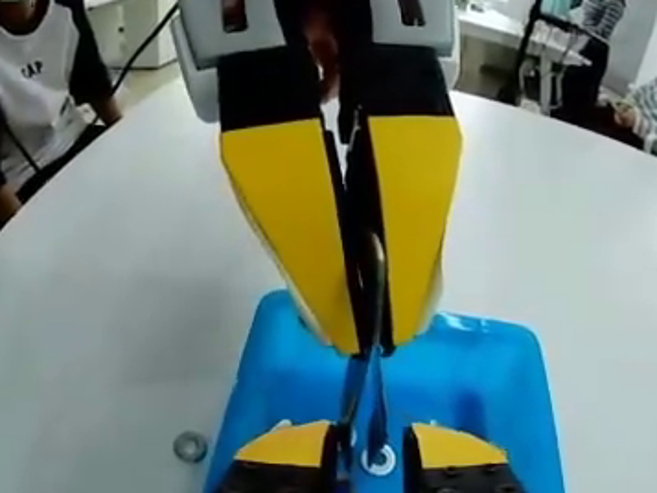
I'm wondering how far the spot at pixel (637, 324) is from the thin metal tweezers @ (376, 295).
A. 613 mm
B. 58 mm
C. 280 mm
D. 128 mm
C
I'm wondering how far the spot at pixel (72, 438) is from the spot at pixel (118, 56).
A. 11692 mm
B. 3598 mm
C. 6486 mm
B
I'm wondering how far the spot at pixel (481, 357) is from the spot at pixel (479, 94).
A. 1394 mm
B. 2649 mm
B
